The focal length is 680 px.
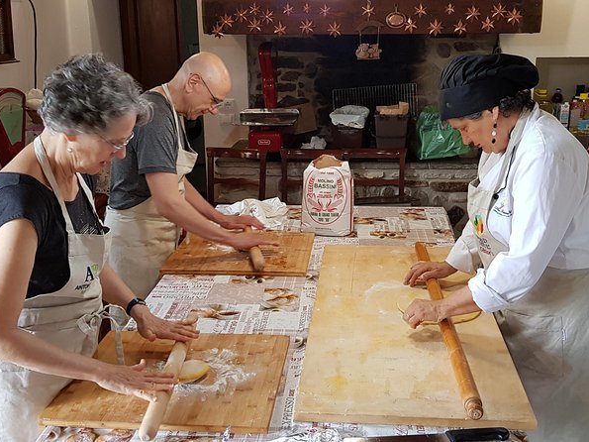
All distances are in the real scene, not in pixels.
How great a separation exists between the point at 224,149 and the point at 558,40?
77.6 inches

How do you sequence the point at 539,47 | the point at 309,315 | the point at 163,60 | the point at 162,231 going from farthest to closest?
the point at 163,60
the point at 539,47
the point at 162,231
the point at 309,315

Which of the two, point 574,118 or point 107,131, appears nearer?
point 107,131

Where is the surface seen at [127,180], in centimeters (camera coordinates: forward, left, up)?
(223, 55, 13)

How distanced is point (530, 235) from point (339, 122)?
268 centimetres

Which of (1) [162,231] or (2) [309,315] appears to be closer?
(2) [309,315]

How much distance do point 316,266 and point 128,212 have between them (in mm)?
665

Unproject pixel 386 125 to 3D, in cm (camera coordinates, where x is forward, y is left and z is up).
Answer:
(394, -53, 55)

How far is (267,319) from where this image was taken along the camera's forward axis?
5.57 feet

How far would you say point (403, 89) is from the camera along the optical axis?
14.2ft

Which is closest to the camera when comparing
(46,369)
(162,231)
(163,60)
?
(46,369)

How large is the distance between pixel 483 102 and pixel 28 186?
973mm

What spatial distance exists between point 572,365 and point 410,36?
9.82 feet

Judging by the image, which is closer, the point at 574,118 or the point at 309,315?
the point at 309,315

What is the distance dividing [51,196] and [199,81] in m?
1.03

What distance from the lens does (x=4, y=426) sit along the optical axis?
1.34m

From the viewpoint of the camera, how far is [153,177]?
82.3 inches

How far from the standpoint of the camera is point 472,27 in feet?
12.2

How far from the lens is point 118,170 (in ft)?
7.32

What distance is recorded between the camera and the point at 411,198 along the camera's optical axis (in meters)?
3.99

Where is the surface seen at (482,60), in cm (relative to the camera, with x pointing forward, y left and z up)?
(153, -42, 36)

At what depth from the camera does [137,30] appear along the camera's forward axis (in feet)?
15.4

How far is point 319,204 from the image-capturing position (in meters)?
2.35
